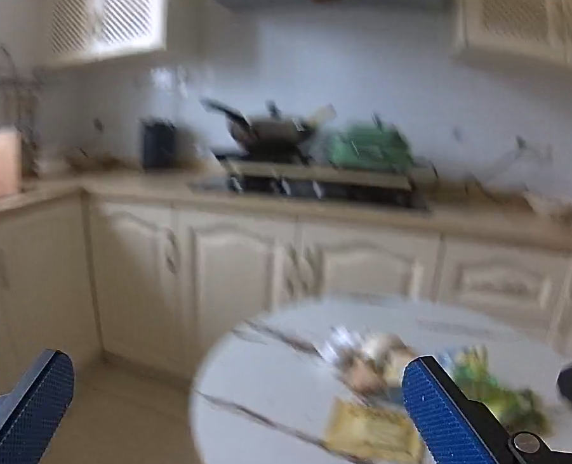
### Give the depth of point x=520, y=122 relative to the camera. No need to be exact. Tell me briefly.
Point x=520, y=122 appears at a camera distance of 5 ft.

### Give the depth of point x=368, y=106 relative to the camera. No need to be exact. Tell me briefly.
Point x=368, y=106 appears at a camera distance of 5 ft.

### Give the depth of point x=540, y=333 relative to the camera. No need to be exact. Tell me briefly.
Point x=540, y=333 appears at a camera distance of 4 ft.

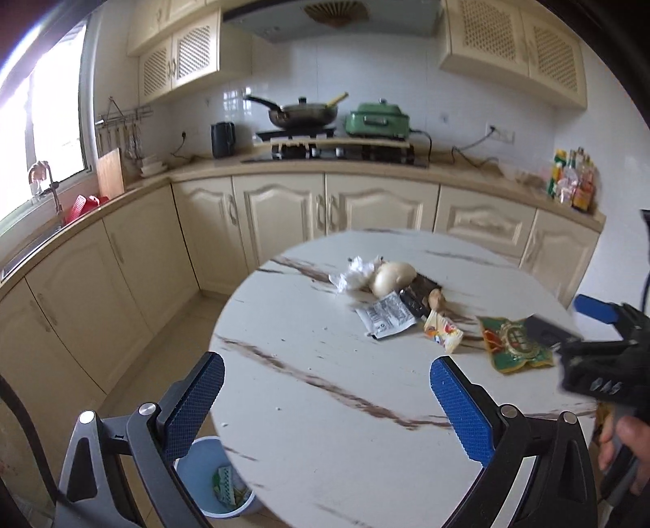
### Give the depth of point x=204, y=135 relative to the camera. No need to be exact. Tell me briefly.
Point x=204, y=135 appears at a camera distance of 5 ft.

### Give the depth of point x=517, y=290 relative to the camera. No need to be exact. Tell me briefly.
Point x=517, y=290 appears at a camera distance of 1 ft.

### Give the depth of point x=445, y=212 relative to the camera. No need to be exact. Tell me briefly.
Point x=445, y=212 appears at a camera distance of 3 ft.

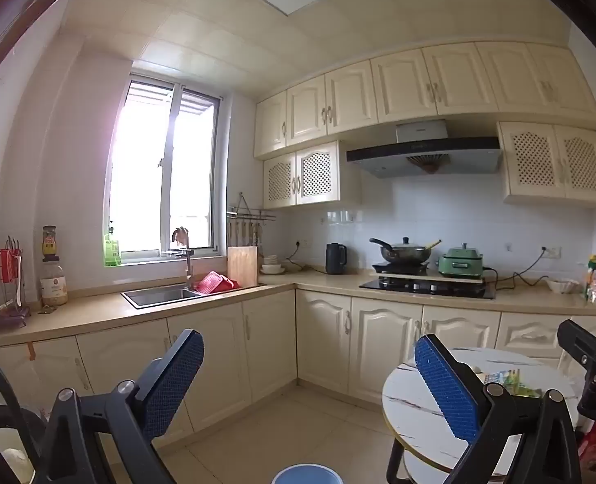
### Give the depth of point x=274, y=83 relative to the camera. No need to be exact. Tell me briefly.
Point x=274, y=83 appears at a camera distance of 6 ft.

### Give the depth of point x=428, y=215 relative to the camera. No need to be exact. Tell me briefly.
Point x=428, y=215 appears at a camera distance of 6 ft.

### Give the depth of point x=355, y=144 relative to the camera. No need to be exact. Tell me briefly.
Point x=355, y=144 appears at a camera distance of 6 ft.

